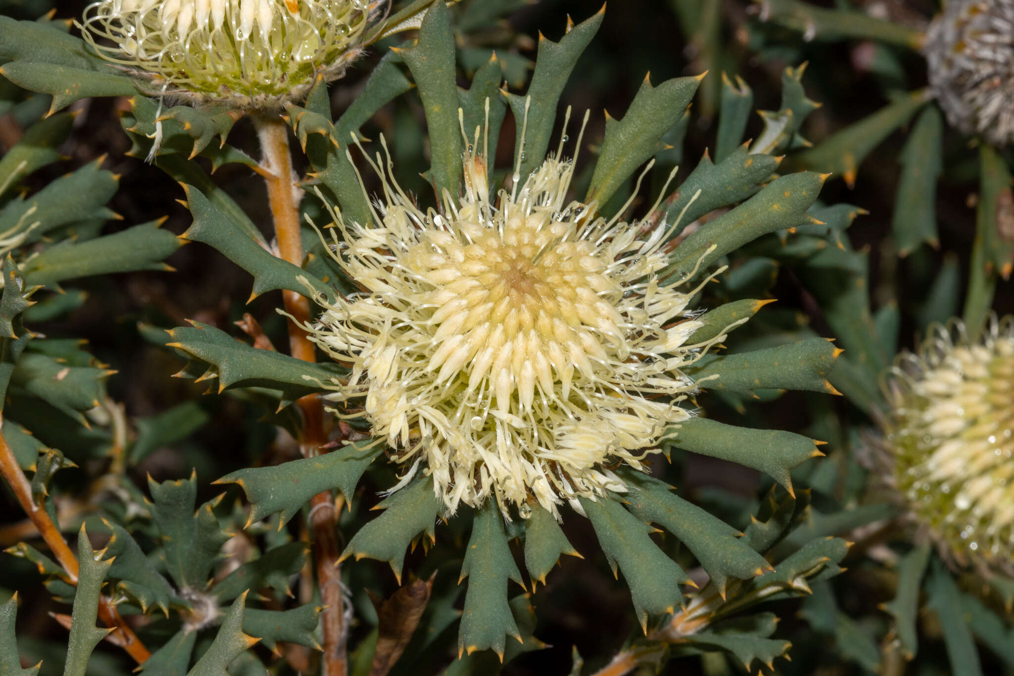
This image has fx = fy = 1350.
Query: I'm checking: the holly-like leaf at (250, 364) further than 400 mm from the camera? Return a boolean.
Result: false
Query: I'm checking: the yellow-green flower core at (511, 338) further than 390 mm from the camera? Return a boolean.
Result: false
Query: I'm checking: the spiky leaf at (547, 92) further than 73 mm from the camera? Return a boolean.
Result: true
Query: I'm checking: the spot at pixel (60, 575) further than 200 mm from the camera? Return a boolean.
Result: false
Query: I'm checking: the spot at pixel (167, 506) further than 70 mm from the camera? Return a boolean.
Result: true
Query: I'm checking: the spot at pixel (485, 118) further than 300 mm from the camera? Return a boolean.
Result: false
